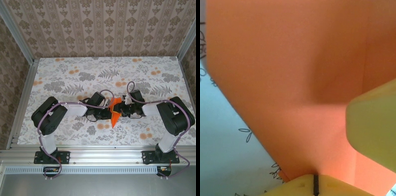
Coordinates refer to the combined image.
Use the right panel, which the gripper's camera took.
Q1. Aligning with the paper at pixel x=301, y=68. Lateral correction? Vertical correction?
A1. Centering the claw on the paper at pixel x=301, y=68 means moving it 6 mm left and 54 mm up.

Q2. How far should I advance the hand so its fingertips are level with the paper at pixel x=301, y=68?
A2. Counting only the direction the gripper points, the paper at pixel x=301, y=68 is ahead of the jaw tips by 6 mm.

